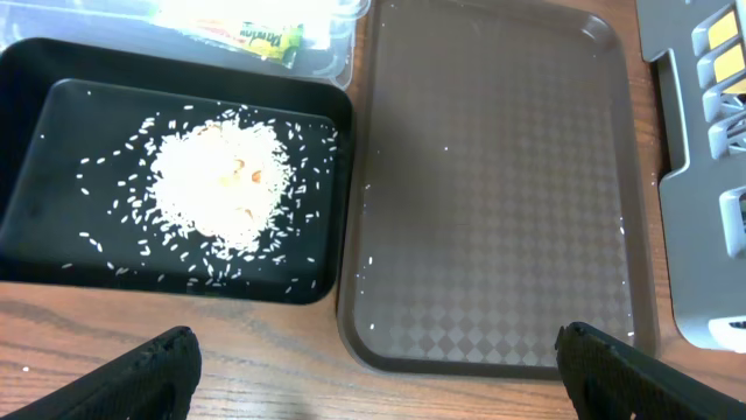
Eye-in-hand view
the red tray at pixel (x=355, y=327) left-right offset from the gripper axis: Red tray not visible
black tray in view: Yes
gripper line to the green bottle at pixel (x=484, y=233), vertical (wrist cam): Can't see any green bottle
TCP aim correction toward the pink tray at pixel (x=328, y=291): Not in frame
